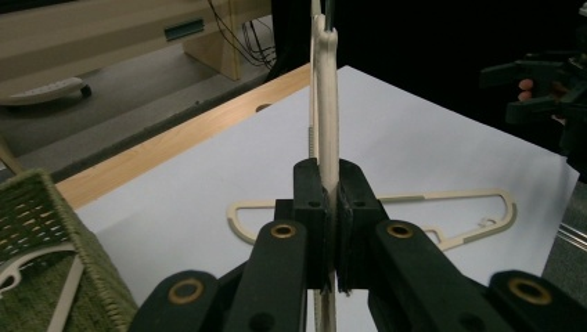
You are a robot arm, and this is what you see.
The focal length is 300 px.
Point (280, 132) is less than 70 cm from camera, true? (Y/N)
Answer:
Y.
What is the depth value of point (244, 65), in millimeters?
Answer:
The camera is 1953 mm from point (244, 65).
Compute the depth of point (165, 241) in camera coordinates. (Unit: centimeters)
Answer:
It's roughly 38.2 cm from the lens.
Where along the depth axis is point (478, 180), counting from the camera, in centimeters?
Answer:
Point (478, 180) sits about 47.4 cm away.
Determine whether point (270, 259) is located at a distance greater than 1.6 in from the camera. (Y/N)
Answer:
Y.
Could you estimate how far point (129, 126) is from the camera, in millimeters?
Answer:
It's roughly 1509 mm from the lens.
